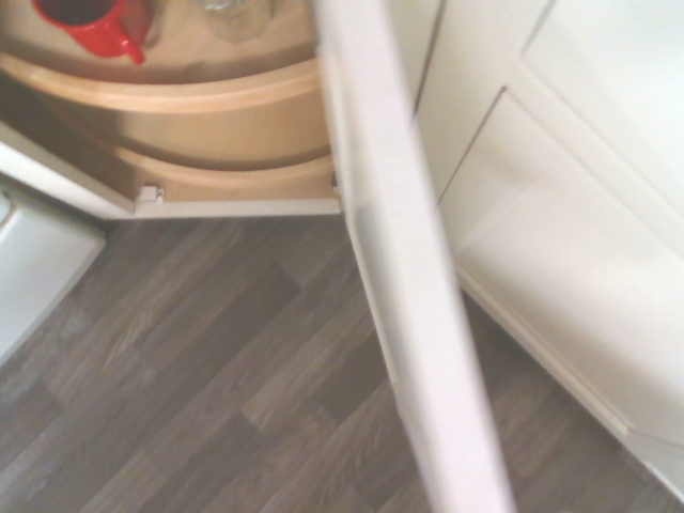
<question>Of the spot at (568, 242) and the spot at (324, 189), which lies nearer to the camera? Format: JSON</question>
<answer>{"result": "spot at (568, 242)"}</answer>
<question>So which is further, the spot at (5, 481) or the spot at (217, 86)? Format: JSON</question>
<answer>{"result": "spot at (5, 481)"}</answer>
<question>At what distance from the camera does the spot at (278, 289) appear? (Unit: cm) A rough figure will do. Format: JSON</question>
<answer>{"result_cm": 104}</answer>
